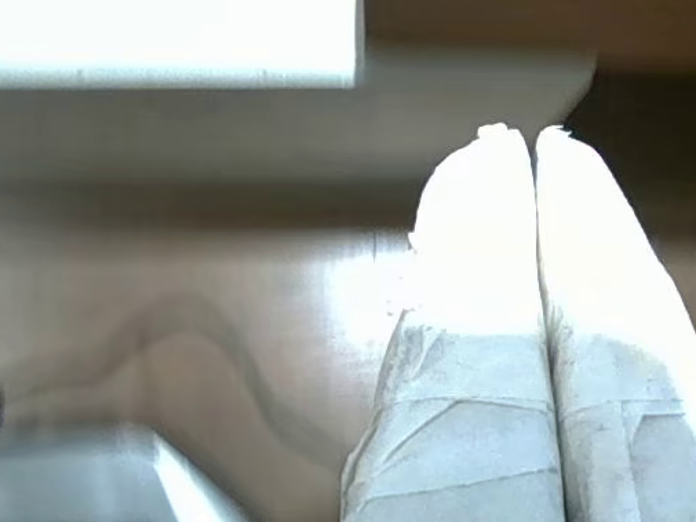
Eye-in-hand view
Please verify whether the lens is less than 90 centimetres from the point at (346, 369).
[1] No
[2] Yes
[1]
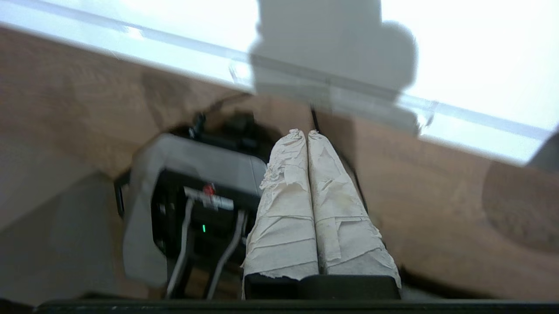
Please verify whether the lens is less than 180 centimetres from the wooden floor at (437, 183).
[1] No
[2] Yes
[2]
